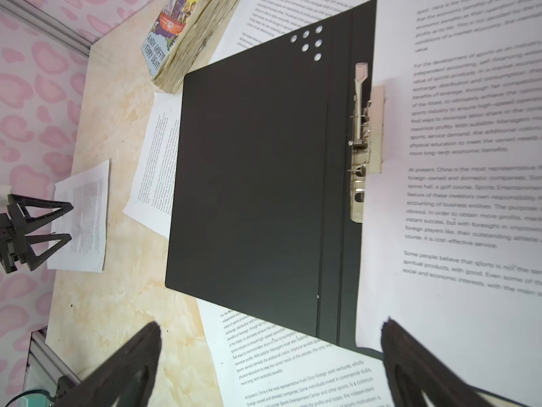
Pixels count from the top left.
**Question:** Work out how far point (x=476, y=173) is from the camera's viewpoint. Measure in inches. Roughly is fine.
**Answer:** 7 inches

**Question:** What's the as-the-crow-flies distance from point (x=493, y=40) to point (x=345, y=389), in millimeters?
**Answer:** 286 millimeters

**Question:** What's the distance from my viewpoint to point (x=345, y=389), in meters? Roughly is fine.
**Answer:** 0.20 meters

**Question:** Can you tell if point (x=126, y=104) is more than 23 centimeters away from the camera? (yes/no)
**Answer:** yes

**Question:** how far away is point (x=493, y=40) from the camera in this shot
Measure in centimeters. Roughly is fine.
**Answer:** 17 centimeters

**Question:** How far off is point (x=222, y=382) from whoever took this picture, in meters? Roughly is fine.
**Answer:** 0.27 meters

